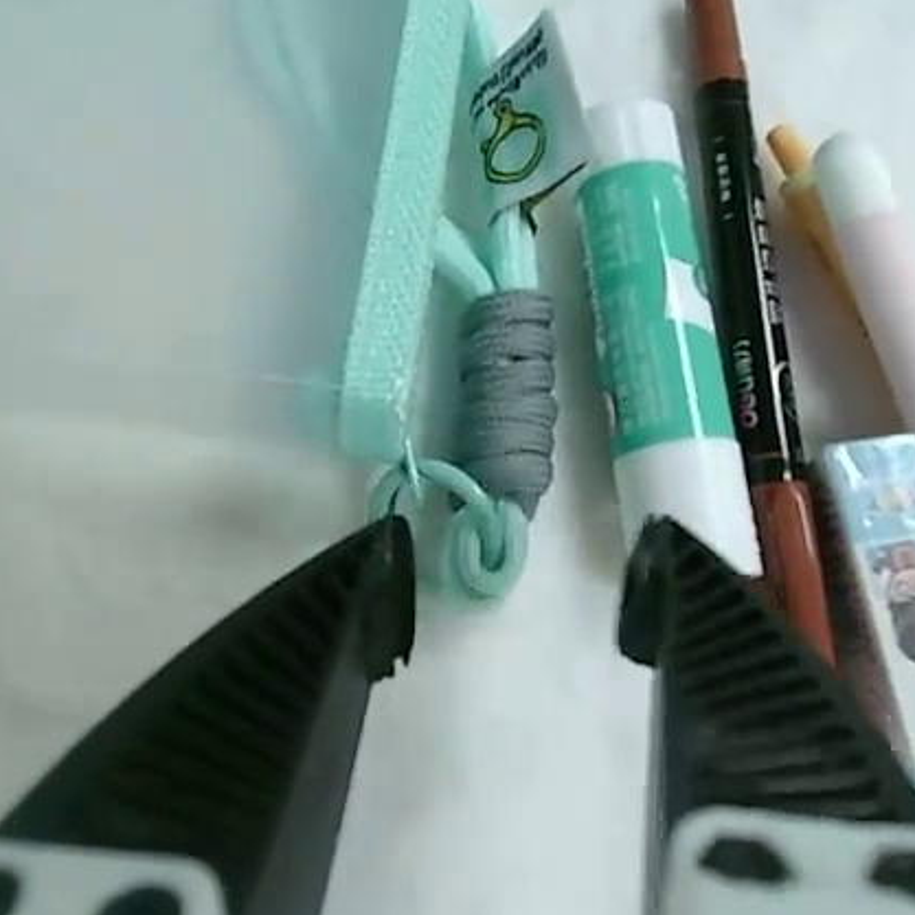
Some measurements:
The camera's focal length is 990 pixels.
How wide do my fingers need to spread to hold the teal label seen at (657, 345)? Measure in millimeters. I'd put it at 18 mm.
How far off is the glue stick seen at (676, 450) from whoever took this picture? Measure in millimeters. Maybe 152 mm.
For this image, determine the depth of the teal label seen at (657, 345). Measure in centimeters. It's 15.6 cm away.
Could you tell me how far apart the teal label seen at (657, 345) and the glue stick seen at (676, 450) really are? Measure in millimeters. I get 17 mm.
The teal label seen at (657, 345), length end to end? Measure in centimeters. About 4.6 cm.
